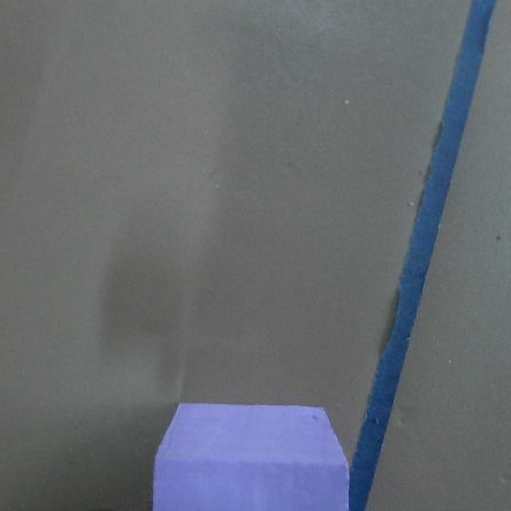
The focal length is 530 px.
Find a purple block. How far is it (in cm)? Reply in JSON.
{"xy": [226, 458], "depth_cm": 16.5}
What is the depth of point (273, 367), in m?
0.224
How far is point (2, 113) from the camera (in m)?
0.230
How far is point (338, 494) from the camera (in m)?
0.162
